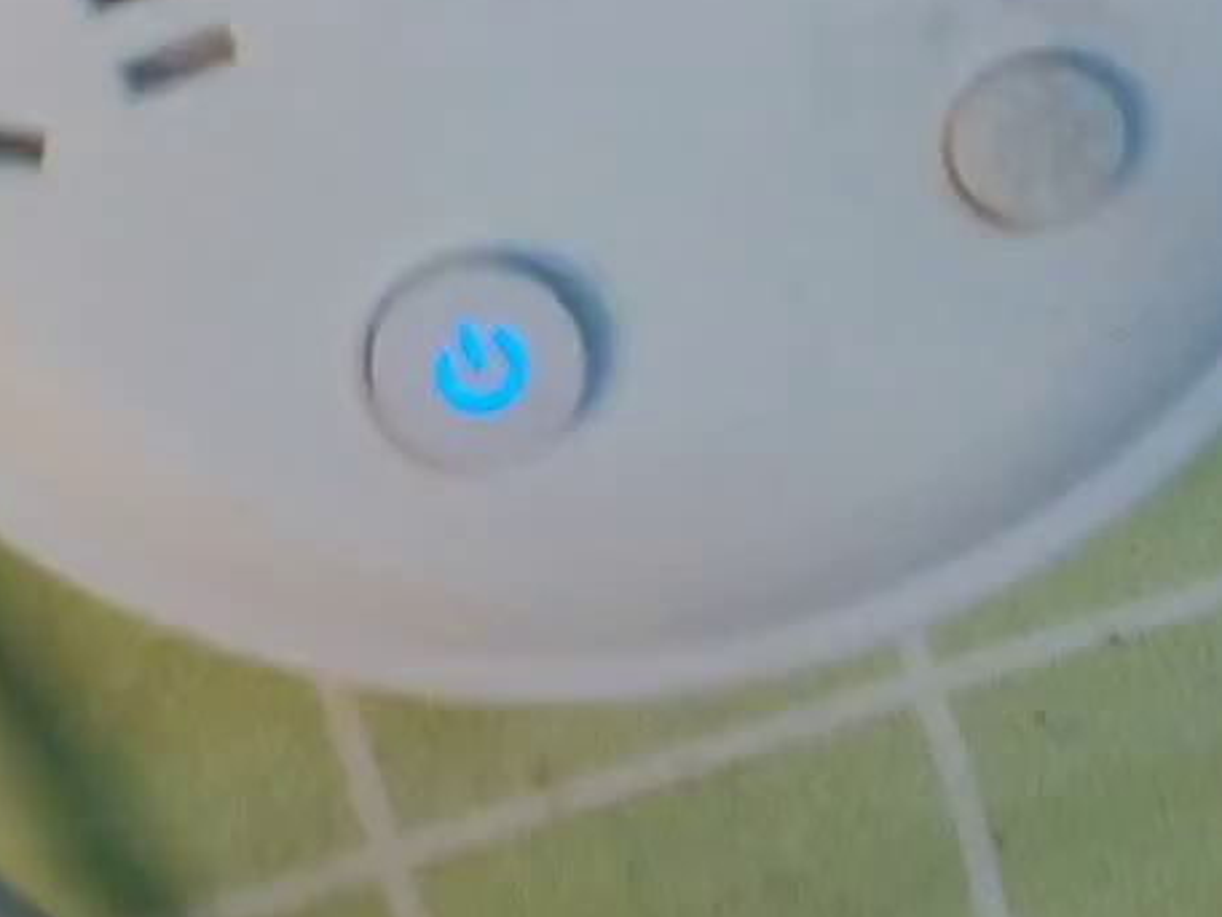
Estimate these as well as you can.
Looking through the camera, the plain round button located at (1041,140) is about 6.7 in away.
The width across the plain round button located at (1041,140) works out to 0.6 in.
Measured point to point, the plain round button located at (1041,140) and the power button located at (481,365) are 1.7 in apart.
